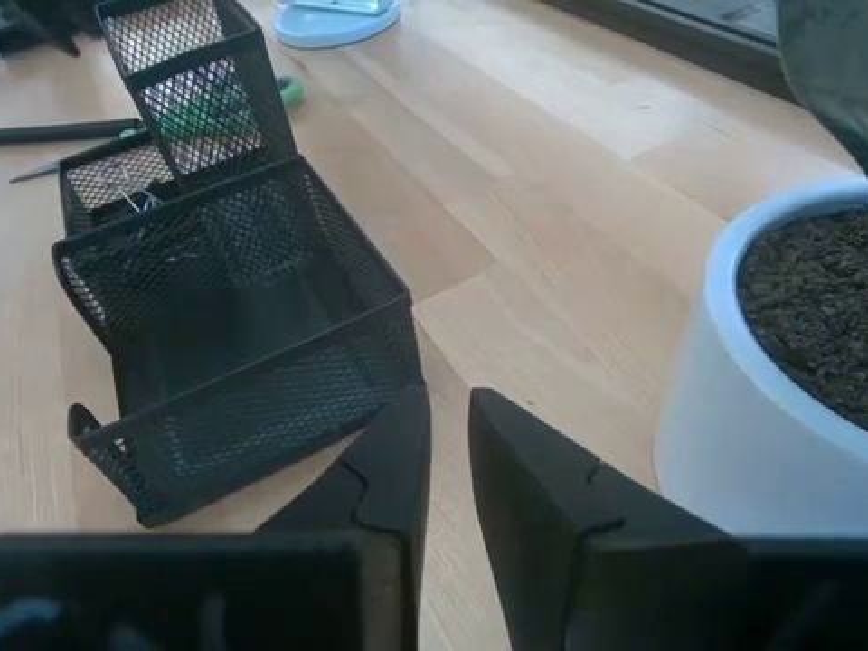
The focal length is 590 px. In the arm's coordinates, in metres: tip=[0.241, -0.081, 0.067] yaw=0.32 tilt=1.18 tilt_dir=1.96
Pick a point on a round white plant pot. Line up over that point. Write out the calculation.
Round white plant pot: pixel (771, 467)
Going straight down, the gripper lands at: (479, 600)
Error right in the picture ≈ 0.067 m
Error up in the picture ≈ 0.004 m
Picture right, in the arm's axes = (cos(yaw), sin(yaw)) = (cos(0.32), sin(0.32)) = (0.949, 0.315)
Picture up, in the arm's axes = (-sin(yaw), cos(yaw)) = (-0.315, 0.949)
Move = error right × picture right + error up × picture up = 0.067 × (0.949, 0.315) + 0.004 × (-0.315, 0.949) = (0.062, 0.025) m
Target = tip + move = (0.241, -0.081) + (0.062, 0.025) = (0.303, -0.056) m
Distance to move = √(0.062² + 0.025²) = 0.067 m
Lined up before moving (within 0.02 m)? 0.067 ≥ 0.02, so no
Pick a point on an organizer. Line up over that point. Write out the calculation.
Organizer: pixel (237, 292)
Going straight down, the gripper lands at: (479, 600)
Error right in the picture ≈ -0.094 m
Error up in the picture ≈ 0.134 m
Picture right, in the arm's axes = (cos(yaw), sin(yaw)) = (cos(0.32), sin(0.32)) = (0.949, 0.315)
Picture up, in the arm's axes = (-sin(yaw), cos(yaw)) = (-0.315, 0.949)
Move = error right × picture right + error up × picture up = -0.094 × (0.949, 0.315) + 0.134 × (-0.315, 0.949) = (-0.131, 0.098) m
Target = tip + move = (0.241, -0.081) + (-0.131, 0.098) = (0.110, 0.017) m
Distance to move = √((-0.131)² + 0.098²) = 0.164 m
Lined up before moving (within 0.02 m)? 0.164 ≥ 0.02, so no
